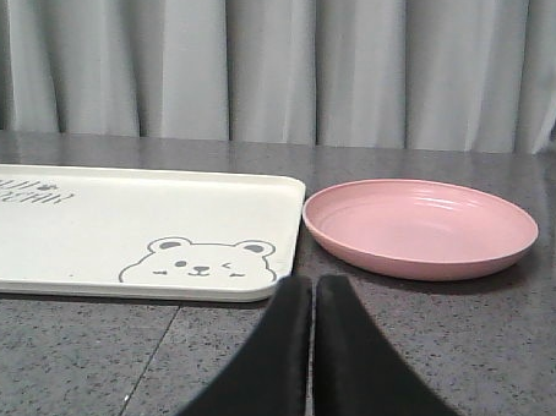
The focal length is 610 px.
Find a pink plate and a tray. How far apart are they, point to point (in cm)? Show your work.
Pink plate: at (418, 230), depth ≈ 55.1 cm
Tray: at (10, 228), depth ≈ 53.3 cm
Offset in the image plane ≈ 35.8 cm
Depth offset = 55.1 - 53.3 = 1.8 cm
Distance = √(offset in the image plane² + depth offset²) = √(35.8² + 1.8²) = 35.8 cm
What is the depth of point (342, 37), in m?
0.860
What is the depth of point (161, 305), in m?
0.420
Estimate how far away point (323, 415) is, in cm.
9.1
